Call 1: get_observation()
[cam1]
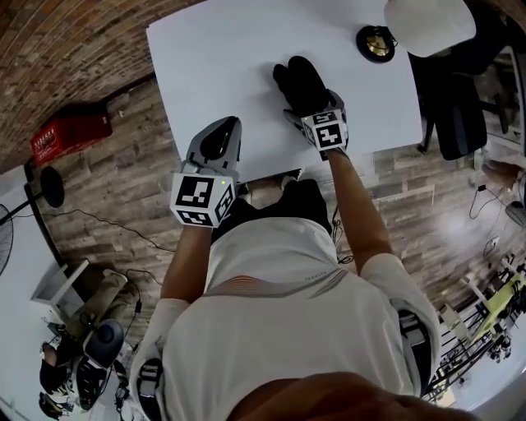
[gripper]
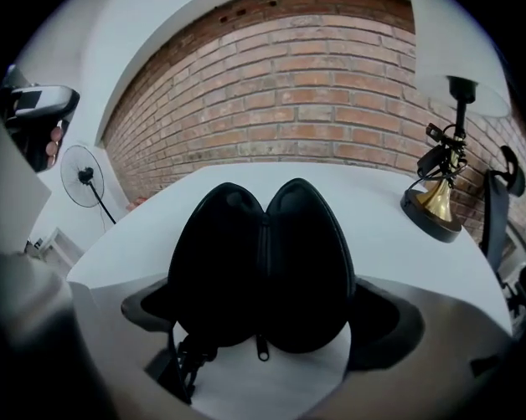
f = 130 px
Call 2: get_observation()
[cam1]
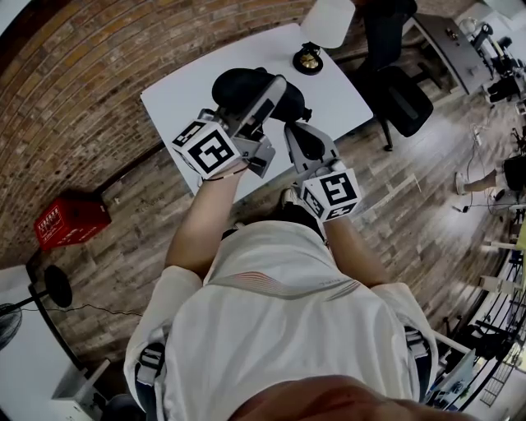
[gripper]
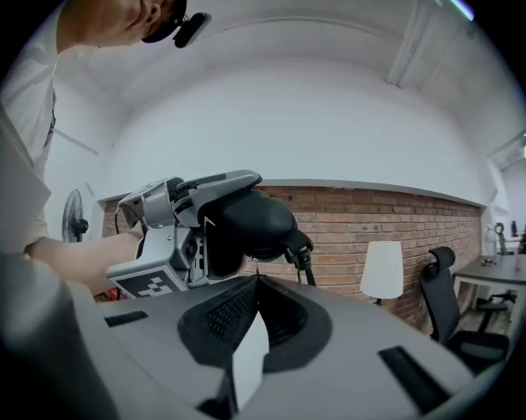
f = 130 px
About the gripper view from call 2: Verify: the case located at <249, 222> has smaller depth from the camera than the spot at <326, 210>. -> Yes
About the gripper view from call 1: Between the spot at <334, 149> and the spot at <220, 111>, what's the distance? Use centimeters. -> 45.7 cm
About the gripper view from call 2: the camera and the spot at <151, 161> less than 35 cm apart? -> No
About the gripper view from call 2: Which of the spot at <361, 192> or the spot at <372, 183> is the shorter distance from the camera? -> The spot at <372, 183>
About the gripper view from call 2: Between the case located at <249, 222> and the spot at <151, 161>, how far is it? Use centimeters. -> 119.9 cm
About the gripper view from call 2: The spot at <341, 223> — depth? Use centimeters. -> 65.0 cm
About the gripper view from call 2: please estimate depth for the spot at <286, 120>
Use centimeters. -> 68.0 cm
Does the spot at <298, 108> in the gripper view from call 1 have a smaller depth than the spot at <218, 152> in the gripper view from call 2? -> Yes
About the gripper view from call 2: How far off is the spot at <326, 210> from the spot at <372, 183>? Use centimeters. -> 29.5 cm
